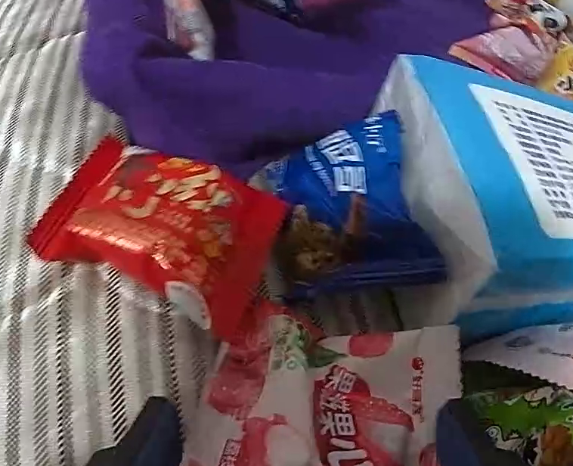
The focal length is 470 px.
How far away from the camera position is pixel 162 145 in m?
0.145

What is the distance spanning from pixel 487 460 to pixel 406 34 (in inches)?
10.50

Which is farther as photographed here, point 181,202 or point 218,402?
point 181,202

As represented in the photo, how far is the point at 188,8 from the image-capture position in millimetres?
176

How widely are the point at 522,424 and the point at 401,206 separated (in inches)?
2.92

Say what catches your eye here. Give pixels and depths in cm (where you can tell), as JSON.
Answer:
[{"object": "blue packet", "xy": [354, 208], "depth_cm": 13.8}, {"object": "red packet", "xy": [157, 223], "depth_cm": 12.6}, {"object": "green packet", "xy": [558, 435]}, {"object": "purple cloth", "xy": [195, 79], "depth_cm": 14.3}]

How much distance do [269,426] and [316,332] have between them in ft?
0.110

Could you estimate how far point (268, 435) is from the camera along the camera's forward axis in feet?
0.345

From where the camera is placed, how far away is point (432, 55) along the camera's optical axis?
0.269 m

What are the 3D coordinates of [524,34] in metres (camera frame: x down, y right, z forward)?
(-0.132, 0.150, 0.252)

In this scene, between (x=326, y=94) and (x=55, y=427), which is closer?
(x=55, y=427)

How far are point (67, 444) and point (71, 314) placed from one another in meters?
0.039

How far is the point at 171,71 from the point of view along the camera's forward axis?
140 millimetres

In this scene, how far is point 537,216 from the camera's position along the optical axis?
0.383 feet

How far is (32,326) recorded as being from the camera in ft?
0.402

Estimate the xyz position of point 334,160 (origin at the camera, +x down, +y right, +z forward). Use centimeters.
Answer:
(-2.3, 1.5, 14.7)

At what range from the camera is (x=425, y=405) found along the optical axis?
11.1 cm

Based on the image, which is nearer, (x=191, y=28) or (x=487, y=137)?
(x=487, y=137)
